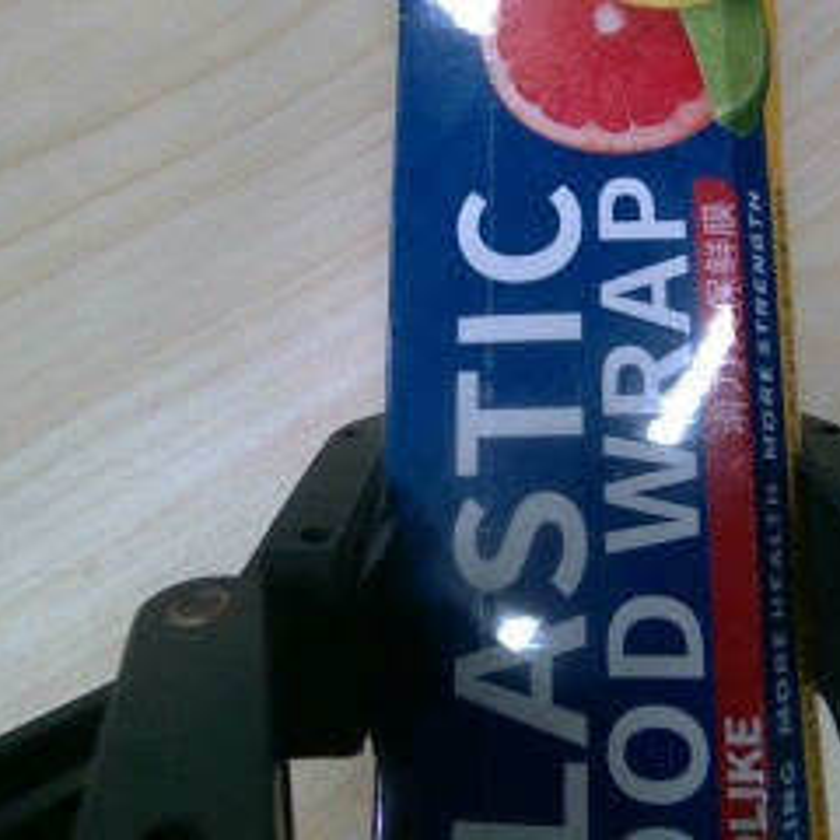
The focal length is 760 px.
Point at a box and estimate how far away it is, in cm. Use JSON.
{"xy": [596, 712], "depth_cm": 7.9}
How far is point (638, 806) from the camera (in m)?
0.077
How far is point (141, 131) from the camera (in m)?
0.161
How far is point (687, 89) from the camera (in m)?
0.093
